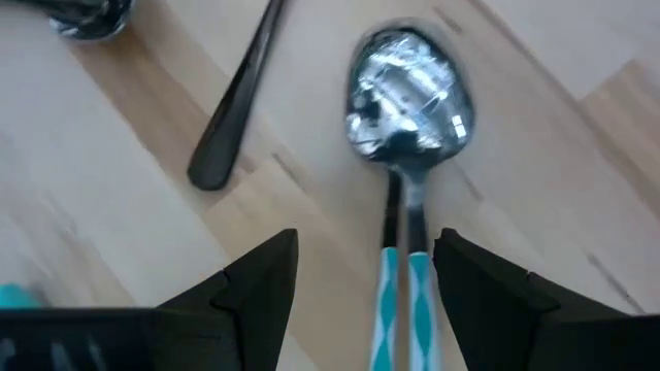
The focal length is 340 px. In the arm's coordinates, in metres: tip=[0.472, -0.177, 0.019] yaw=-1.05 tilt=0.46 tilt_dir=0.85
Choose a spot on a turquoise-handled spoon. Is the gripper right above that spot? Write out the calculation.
Turquoise-handled spoon: pixel (411, 94)
Going straight down, the gripper lands at: (369, 240)
Offset right in the image ≈ 0.015 m
Offset up in the image ≈ 0.049 m
Image right, in the arm's axes = (cos(yaw), sin(yaw)) = (cos(-1.05), sin(-1.05)) = (0.498, -0.867)
Image up, in the arm's axes = (-sin(yaw), cos(yaw)) = (0.867, 0.498)
Move = offset right * image right + offset up * image up = 0.015 * (0.498, -0.867) + 0.049 * (0.867, 0.498) = (0.050, 0.011) m
New position = tip + move = (0.472, -0.177) + (0.050, 0.011) = (0.522, -0.166) m
Distance to move = sqrt(0.050^2 + 0.011^2) = 0.051 m
Lined up (within 0.02 m)? 0.051 >= 0.02, so no
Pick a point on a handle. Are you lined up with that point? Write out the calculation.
Handle: pixel (421, 307)
Going straight down, the gripper lands at: (369, 240)
Offset right in the image ≈ 0.018 m
Offset up in the image ≈ -0.022 m
Image right, in the arm's axes = (cos(yaw), sin(yaw)) = (cos(-1.05), sin(-1.05)) = (0.498, -0.867)
Image up, in the arm's axes = (-sin(yaw), cos(yaw)) = (0.867, 0.498)
Move = offset right * image right + offset up * image up = 0.018 * (0.498, -0.867) + (-0.022) * (0.867, 0.498) = (-0.010, -0.027) m
New position = tip + move = (0.472, -0.177) + (-0.010, -0.027) = (0.462, -0.204) m
Distance to move = sqrt((-0.010)^2 + (-0.027)^2) = 0.029 m
Lined up (within 0.02 m)? 0.029 >= 0.02, so no
